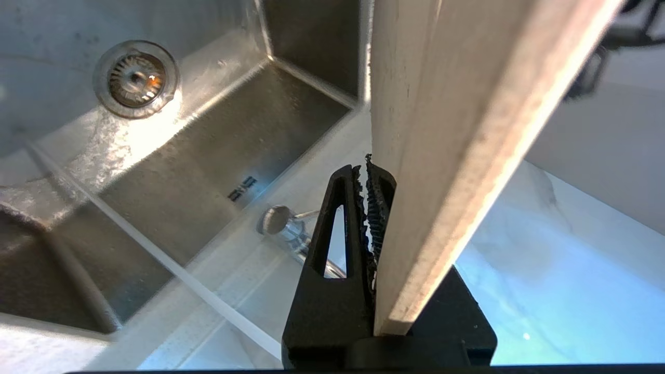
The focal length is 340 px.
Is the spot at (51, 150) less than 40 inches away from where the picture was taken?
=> Yes
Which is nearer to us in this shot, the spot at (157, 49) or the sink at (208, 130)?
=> The spot at (157, 49) is closest.
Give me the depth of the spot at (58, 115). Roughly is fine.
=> 43 centimeters or so.
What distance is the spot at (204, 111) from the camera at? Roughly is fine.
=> Looks like 58 centimeters.
